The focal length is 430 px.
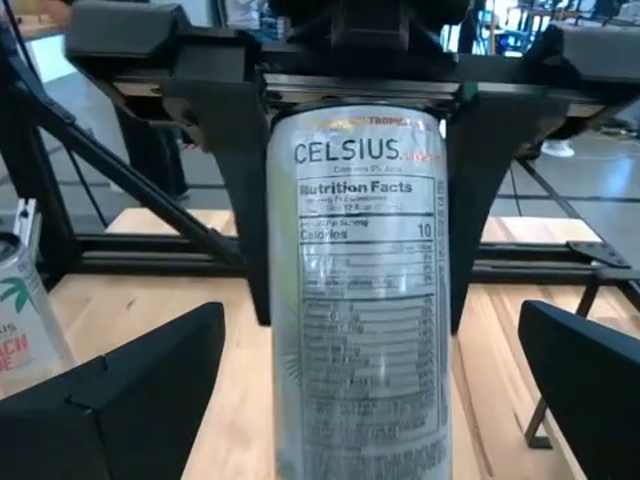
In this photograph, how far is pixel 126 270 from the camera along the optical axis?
1.864ft

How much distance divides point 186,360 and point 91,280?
0.547 m

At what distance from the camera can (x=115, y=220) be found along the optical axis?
2.251 feet

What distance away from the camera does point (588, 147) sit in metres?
3.465

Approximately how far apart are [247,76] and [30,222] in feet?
1.613

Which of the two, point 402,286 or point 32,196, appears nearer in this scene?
point 402,286

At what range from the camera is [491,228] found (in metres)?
0.673

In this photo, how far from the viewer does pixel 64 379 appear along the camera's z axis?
0.067m

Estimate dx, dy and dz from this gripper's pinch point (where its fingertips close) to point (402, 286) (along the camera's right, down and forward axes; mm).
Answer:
(8, -7, 8)

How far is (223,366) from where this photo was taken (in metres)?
0.440

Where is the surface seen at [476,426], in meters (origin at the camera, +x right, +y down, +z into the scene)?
(0.140, 0.166, 0.379)

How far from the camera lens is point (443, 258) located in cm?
12.7

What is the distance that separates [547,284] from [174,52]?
1.819 feet

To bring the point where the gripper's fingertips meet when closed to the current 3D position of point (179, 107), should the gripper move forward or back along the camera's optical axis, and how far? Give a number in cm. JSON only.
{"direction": "forward", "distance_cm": 2.4}

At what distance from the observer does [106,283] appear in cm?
55.6

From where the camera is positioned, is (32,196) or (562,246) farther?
(562,246)

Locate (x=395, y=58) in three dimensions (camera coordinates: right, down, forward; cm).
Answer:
(2.4, -5.7, 13.5)

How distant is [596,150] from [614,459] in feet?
13.327

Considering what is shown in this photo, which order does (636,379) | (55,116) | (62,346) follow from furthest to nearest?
(55,116) > (62,346) > (636,379)

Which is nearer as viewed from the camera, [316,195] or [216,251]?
[316,195]

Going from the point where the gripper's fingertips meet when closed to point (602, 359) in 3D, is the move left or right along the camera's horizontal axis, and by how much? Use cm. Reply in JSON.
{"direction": "right", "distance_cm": 3.7}

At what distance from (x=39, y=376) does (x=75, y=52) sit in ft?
1.151

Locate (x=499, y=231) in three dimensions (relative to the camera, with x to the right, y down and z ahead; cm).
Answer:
(28.2, -1.3, 66.9)

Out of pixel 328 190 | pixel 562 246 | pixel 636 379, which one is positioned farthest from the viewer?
pixel 562 246

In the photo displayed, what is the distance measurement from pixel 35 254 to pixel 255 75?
503 mm

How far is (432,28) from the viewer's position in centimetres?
13.7

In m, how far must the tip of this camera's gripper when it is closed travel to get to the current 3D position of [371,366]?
0.016
